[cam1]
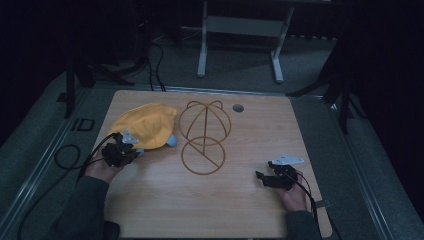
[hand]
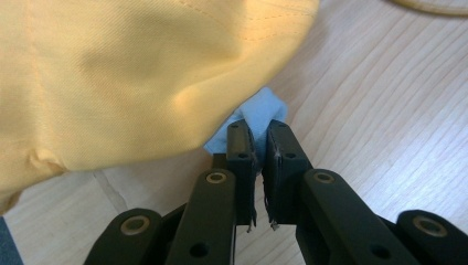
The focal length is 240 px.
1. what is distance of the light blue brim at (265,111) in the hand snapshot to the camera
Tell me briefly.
It's about 10.9cm away.
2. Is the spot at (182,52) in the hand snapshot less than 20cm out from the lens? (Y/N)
Y
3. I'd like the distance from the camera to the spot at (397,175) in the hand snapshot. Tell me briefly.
Approximately 14.4cm.
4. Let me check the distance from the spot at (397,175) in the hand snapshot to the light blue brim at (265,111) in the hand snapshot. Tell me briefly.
My estimate is 9.8cm.
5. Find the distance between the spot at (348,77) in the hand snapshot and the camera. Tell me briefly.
That's 16.4cm.
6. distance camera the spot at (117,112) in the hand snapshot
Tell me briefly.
The spot at (117,112) in the hand snapshot sits about 9.3cm away.
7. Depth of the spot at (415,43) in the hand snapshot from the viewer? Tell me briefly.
About 16.1cm from the camera.
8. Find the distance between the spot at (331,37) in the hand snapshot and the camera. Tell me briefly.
Estimated at 17.3cm.
